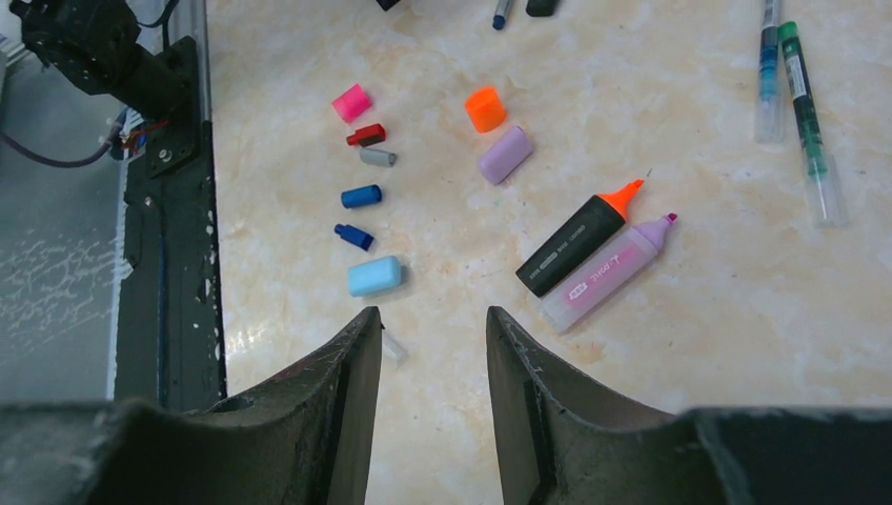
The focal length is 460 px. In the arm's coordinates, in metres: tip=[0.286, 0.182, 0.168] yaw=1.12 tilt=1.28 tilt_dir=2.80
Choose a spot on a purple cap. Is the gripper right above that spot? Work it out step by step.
Purple cap: at (509, 152)
Spot straight below the gripper: (522, 377)
Offset right in the picture ≈ 0.005 m (measured in the arm's xy plane; from this camera angle, the point appears left of the landing spot)
Offset up in the picture ≈ 0.156 m
Picture right, in the arm's axes = (cos(yaw), sin(yaw)) = (cos(1.12), sin(1.12)) = (0.436, 0.900)
Picture up, in the arm's axes = (-sin(yaw), cos(yaw)) = (-0.900, 0.436)
Move = offset right · picture right + offset up · picture up = 0.005 · (0.436, 0.900) + 0.156 · (-0.900, 0.436) = (-0.138, 0.073) m
New position = tip + move = (0.286, 0.182) + (-0.138, 0.073) = (0.148, 0.255) m
Length of the move = √((-0.138)² + 0.073²) = 0.156 m
Lined up (within 0.02 m)? 0.156 ≥ 0.02, so no
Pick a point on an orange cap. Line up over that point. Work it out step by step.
Orange cap: at (484, 109)
Spot straight below the gripper: (522, 377)
Offset right in the picture ≈ -0.011 m
Offset up in the picture ≈ 0.190 m
Picture right, in the arm's axes = (cos(yaw), sin(yaw)) = (cos(1.12), sin(1.12)) = (0.436, 0.900)
Picture up, in the arm's axes = (-sin(yaw), cos(yaw)) = (-0.900, 0.436)
Move = offset right · picture right + offset up · picture up = -0.011 · (0.436, 0.900) + 0.190 · (-0.900, 0.436) = (-0.176, 0.073) m
New position = tip + move = (0.286, 0.182) + (-0.176, 0.073) = (0.110, 0.255) m
Length of the move = √((-0.176)² + 0.073²) = 0.191 m
Already lined up (within 0.02 m)? 0.191 ≥ 0.02, so no
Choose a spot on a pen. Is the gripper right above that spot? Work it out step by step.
Pen: at (822, 179)
Spot straight below the gripper: (522, 377)
Offset right in the picture ≈ 0.182 m
Offset up in the picture ≈ 0.101 m
Picture right, in the arm's axes = (cos(yaw), sin(yaw)) = (cos(1.12), sin(1.12)) = (0.436, 0.900)
Picture up, in the arm's axes = (-sin(yaw), cos(yaw)) = (-0.900, 0.436)
Move = offset right · picture right + offset up · picture up = 0.182 · (0.436, 0.900) + 0.101 · (-0.900, 0.436) = (-0.012, 0.208) m
New position = tip + move = (0.286, 0.182) + (-0.012, 0.208) = (0.274, 0.390) m
Length of the move = √((-0.012)² + 0.208²) = 0.208 m
Lined up (within 0.02 m)? 0.208 ≥ 0.02, so no
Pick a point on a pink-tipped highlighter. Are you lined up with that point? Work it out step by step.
Pink-tipped highlighter: at (633, 249)
Spot straight below the gripper: (522, 377)
Offset right in the picture ≈ 0.075 m
Offset up in the picture ≈ 0.070 m
Picture right, in the arm's axes = (cos(yaw), sin(yaw)) = (cos(1.12), sin(1.12)) = (0.436, 0.900)
Picture up, in the arm's axes = (-sin(yaw), cos(yaw)) = (-0.900, 0.436)
Move = offset right · picture right + offset up · picture up = 0.075 · (0.436, 0.900) + 0.070 · (-0.900, 0.436) = (-0.030, 0.098) m
New position = tip + move = (0.286, 0.182) + (-0.030, 0.098) = (0.256, 0.280) m
Length of the move = √((-0.030)² + 0.098²) = 0.102 m
Lined up (within 0.02 m)? 0.102 ≥ 0.02, so no
